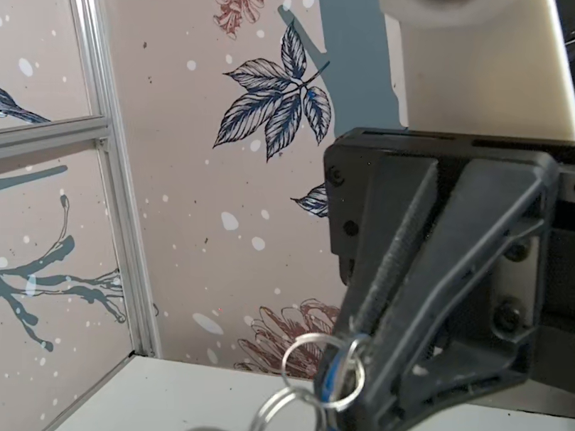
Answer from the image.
In this photo, of point x=253, y=329 and point x=0, y=258, the more distant one is point x=253, y=329.
In this photo, of point x=491, y=187 and point x=303, y=211, the more distant one is point x=303, y=211.
In this photo, of point x=439, y=86 and point x=554, y=59, the more distant one is point x=439, y=86.
In the real scene, point x=509, y=254 and point x=554, y=59 are separated by 52 mm, point to point.
In camera coordinates, point x=509, y=254 has a depth of 147 mm.
Measured point to point, point x=253, y=329 and point x=439, y=86 are 745 mm apart.
